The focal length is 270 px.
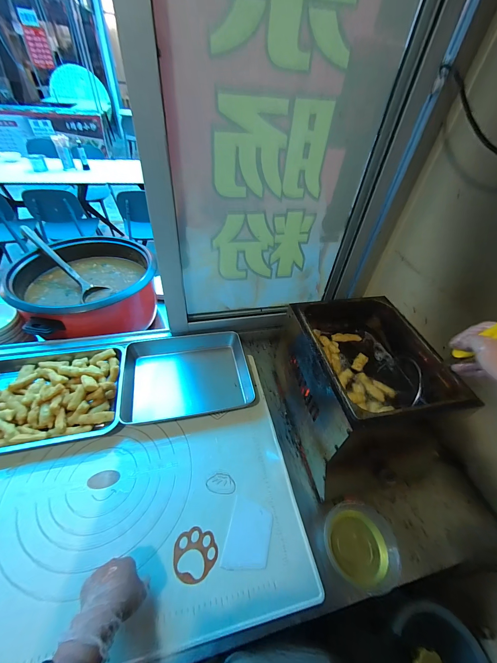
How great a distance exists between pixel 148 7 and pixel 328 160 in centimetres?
43.4

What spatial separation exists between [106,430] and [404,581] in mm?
710

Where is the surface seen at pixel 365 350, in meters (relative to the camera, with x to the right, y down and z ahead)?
(0.327, 0.054, 0.742)

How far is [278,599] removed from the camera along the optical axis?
491mm

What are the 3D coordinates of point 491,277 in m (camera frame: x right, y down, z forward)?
(0.537, -0.119, 0.590)

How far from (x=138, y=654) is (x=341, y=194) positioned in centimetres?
101.8

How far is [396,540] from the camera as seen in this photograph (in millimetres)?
539

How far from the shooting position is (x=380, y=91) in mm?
578

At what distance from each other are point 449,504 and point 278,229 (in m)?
0.803

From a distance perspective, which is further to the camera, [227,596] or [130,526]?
[130,526]

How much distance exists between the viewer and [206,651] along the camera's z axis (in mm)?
437

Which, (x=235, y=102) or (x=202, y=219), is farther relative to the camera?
(x=202, y=219)

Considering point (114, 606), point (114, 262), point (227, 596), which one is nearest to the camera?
point (114, 606)

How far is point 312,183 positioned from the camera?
0.685 metres

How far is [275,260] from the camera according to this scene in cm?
82.0

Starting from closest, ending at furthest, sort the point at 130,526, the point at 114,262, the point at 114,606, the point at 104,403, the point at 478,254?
the point at 114,606
the point at 130,526
the point at 478,254
the point at 104,403
the point at 114,262

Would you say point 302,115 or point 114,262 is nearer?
point 302,115

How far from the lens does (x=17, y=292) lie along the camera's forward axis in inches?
34.11

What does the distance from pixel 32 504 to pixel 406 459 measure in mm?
824

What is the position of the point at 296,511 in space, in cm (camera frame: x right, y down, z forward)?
(10.5, 39.8, 59.0)

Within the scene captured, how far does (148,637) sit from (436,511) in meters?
0.626

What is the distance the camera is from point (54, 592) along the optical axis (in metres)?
0.471

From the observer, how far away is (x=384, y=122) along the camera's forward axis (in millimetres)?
611
